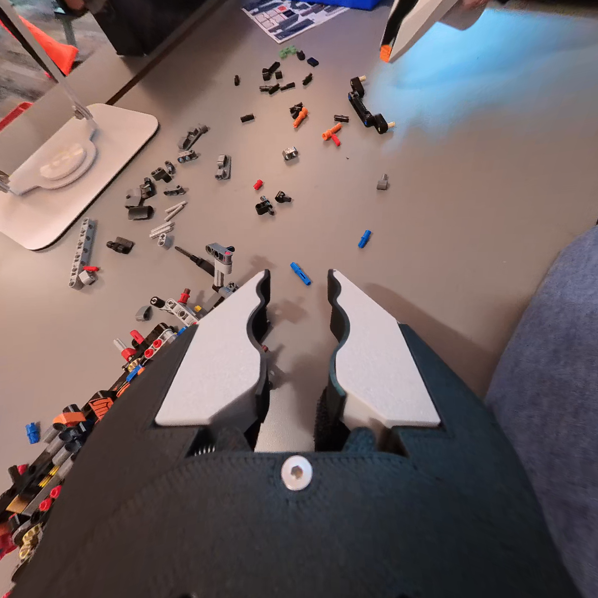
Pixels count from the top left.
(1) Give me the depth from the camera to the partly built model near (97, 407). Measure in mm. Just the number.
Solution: 166
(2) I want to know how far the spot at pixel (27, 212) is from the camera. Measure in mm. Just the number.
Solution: 307
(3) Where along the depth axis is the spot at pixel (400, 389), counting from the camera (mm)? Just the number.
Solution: 69
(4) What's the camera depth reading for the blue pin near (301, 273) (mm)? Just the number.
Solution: 206
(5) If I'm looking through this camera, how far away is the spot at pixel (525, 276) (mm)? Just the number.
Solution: 179
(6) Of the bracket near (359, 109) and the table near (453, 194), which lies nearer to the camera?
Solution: table
